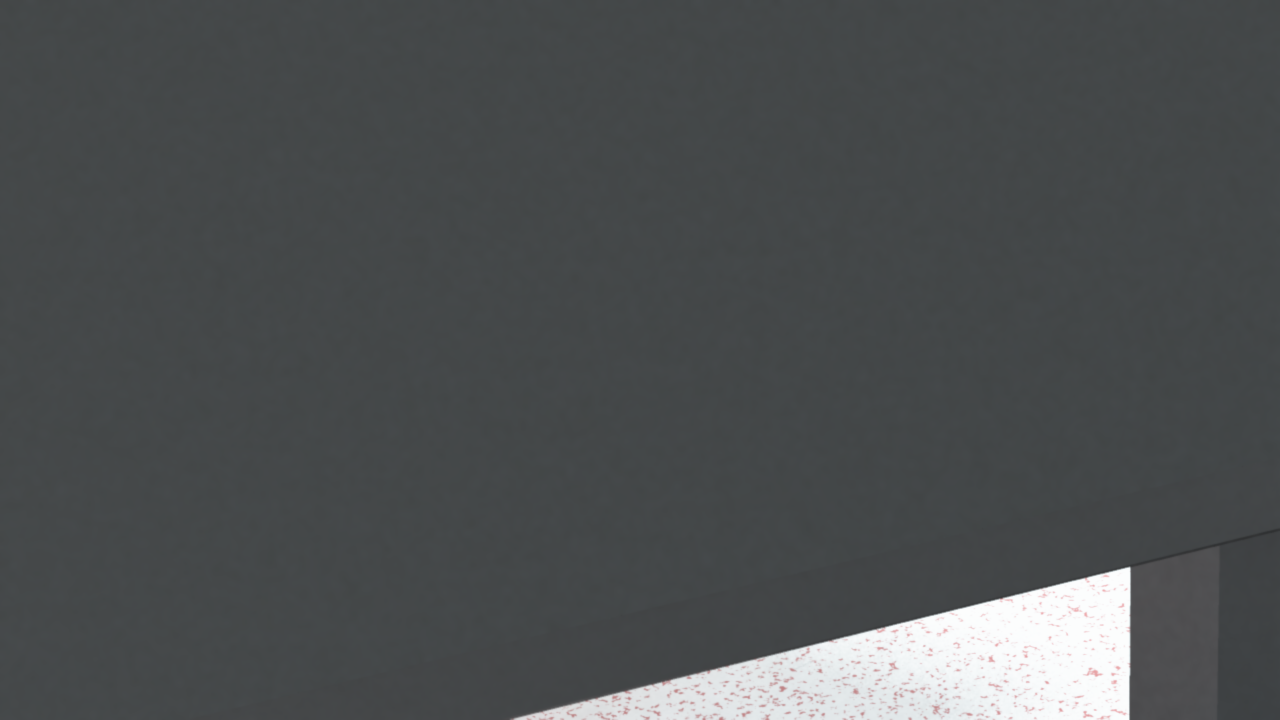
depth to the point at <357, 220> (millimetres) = 651
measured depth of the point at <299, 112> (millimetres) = 643
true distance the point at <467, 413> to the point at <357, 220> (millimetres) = 32
